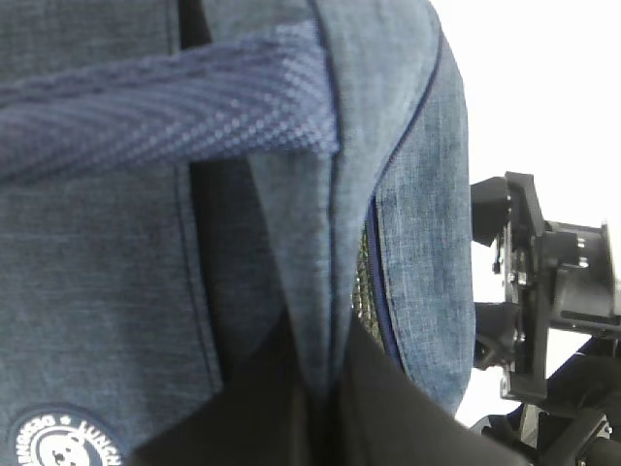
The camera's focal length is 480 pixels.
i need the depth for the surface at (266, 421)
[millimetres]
Approx. 68 mm.
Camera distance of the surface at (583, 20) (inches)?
Approx. 22 in.
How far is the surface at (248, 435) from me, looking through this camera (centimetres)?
Approx. 6 cm.
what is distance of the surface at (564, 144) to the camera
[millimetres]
Approx. 558 mm.
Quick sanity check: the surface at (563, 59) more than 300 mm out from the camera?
Yep.
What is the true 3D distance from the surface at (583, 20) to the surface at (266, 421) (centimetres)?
Approx. 65 cm.
